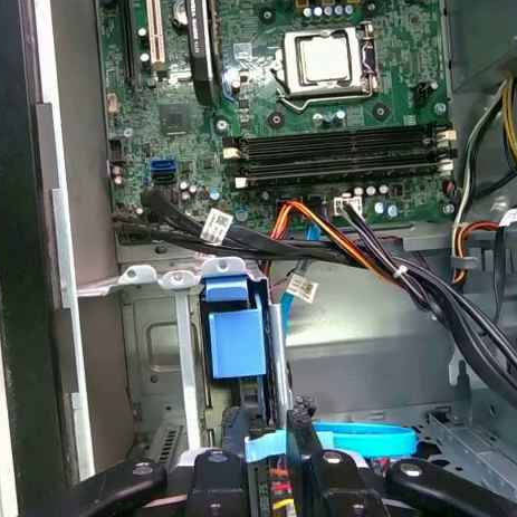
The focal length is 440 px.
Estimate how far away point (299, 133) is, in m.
0.32
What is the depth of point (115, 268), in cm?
31.1
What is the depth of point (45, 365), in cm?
15.8
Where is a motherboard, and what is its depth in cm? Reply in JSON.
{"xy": [258, 95], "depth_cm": 31.6}
